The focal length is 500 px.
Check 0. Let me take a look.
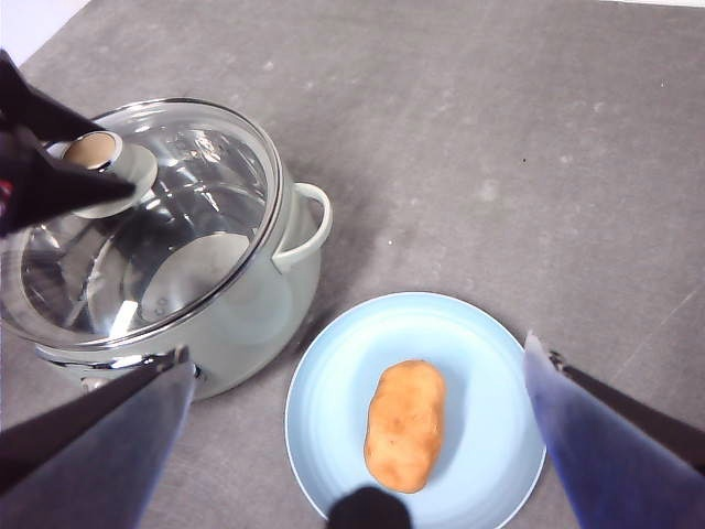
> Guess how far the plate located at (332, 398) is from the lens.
Approx. 42 centimetres.
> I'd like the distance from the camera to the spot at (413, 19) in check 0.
Approx. 68 centimetres.
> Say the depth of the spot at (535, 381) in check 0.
Approx. 12 centimetres.
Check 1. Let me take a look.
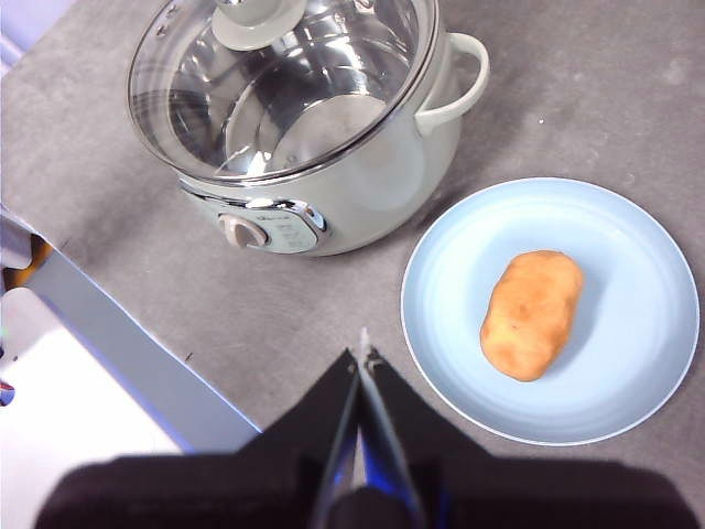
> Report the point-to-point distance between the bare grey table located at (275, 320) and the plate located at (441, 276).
Approx. 15 centimetres.
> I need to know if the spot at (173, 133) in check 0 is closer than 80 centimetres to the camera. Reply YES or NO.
YES.
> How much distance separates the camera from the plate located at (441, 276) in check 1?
Approx. 40 centimetres.
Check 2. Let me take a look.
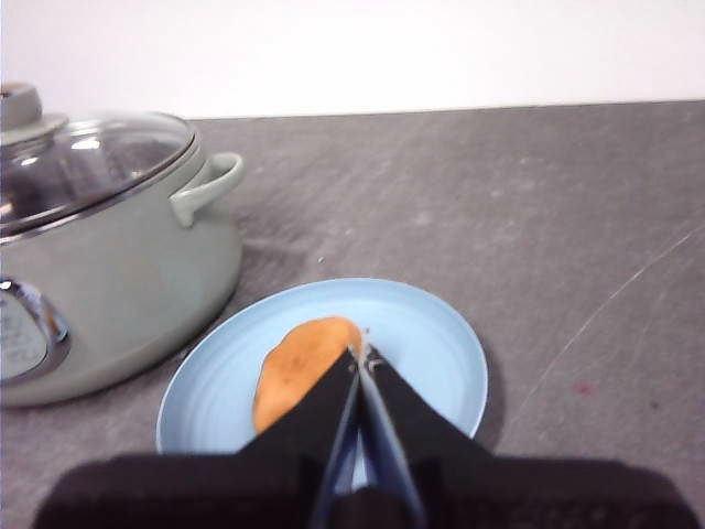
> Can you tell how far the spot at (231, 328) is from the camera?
Approx. 37 centimetres.
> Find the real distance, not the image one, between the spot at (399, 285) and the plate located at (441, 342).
Approx. 6 centimetres.
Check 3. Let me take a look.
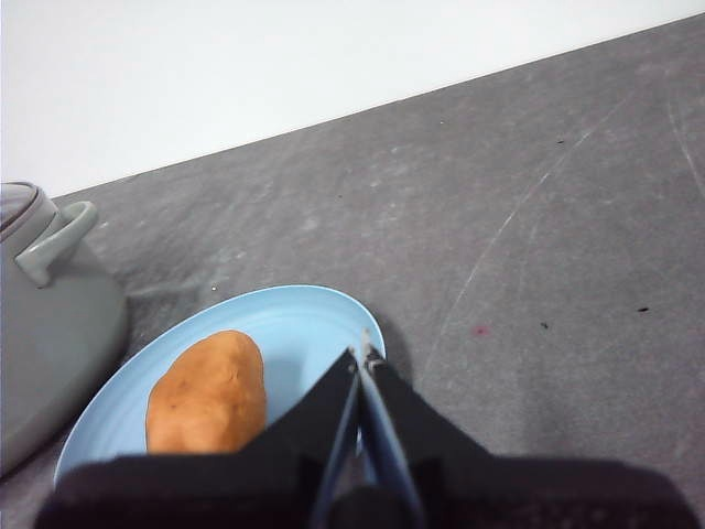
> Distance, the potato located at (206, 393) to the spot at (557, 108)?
Approx. 46 centimetres.
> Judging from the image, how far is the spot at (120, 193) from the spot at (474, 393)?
Approx. 72 centimetres.
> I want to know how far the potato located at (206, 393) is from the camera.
Approx. 25 centimetres.
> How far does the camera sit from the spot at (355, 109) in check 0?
Approx. 61 centimetres.
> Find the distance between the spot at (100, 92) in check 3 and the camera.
Approx. 79 centimetres.
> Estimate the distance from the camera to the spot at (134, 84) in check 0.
Approx. 71 centimetres.
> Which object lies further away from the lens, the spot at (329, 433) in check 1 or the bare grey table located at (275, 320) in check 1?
The bare grey table located at (275, 320) in check 1.
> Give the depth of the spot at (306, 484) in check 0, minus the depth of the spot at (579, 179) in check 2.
-14 centimetres.
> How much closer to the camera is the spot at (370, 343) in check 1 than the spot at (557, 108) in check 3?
13 centimetres.
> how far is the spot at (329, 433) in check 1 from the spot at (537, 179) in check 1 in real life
Approx. 35 centimetres.
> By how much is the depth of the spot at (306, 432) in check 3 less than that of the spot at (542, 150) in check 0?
44 centimetres.
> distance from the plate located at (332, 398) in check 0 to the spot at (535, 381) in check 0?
Approx. 31 centimetres.
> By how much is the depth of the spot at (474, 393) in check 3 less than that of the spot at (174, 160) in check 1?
9 centimetres.
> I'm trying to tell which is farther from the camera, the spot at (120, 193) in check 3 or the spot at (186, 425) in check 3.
The spot at (120, 193) in check 3.
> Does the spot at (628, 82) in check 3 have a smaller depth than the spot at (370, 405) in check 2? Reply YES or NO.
NO.
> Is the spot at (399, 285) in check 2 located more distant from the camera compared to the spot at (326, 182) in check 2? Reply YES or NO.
NO.
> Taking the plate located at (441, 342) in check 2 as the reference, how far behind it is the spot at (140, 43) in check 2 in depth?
Approx. 57 centimetres.
